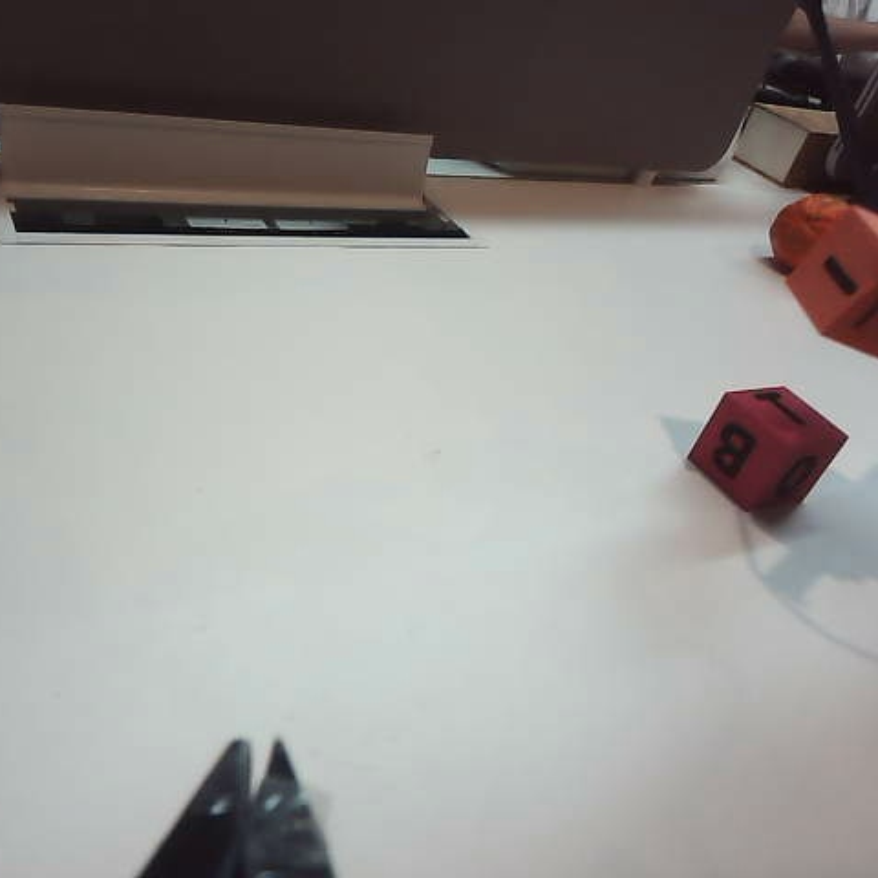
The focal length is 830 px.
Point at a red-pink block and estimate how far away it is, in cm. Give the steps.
Location: (765, 445)
Edges: (714, 409), (812, 485)
Size in pixels = √((812 − 714)² + (485 − 409)²) = 124 px
Actual size ≈ 7.2 cm
Distance = focal length × actual size ÷ size in pixels = 830 × 7.2 ÷ 124 = 48.2 cm
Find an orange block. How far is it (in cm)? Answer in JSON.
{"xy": [860, 280], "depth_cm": 41.1}
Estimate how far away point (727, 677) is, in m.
0.38
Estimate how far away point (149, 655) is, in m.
0.32
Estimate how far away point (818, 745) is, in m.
0.36
